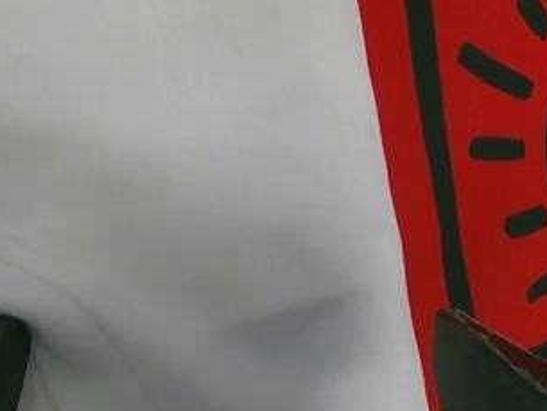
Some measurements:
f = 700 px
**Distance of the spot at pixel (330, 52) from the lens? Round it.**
The depth is 6 inches.

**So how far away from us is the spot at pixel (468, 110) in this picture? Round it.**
Somewhere near 7 inches.

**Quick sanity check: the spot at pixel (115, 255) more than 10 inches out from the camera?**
no

